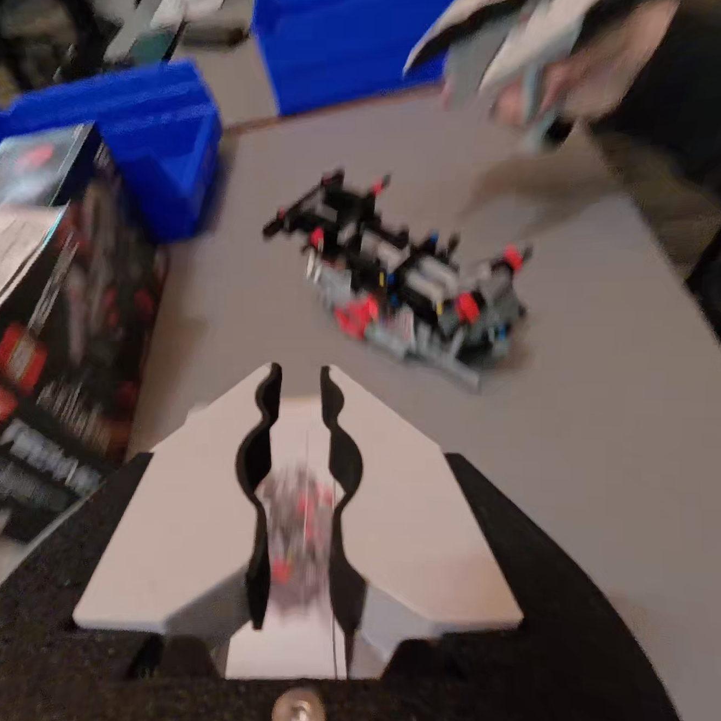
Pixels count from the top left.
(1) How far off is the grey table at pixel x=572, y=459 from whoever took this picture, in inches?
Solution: Looking through the camera, the grey table at pixel x=572, y=459 is about 11.5 in away.
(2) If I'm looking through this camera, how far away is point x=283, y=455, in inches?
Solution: Measured from the camera, point x=283, y=455 is 12.2 in away.
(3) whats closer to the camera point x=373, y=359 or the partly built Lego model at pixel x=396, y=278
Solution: Between point x=373, y=359 and the partly built Lego model at pixel x=396, y=278, the lens is nearest to the partly built Lego model at pixel x=396, y=278.
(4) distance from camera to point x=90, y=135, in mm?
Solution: The depth of point x=90, y=135 is 354 mm.
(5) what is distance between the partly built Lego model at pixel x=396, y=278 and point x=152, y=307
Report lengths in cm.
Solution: distance from the partly built Lego model at pixel x=396, y=278 to point x=152, y=307 is roughly 24.6 cm
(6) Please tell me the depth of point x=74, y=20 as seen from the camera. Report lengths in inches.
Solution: The distance between the lens and point x=74, y=20 is 118.6 in.
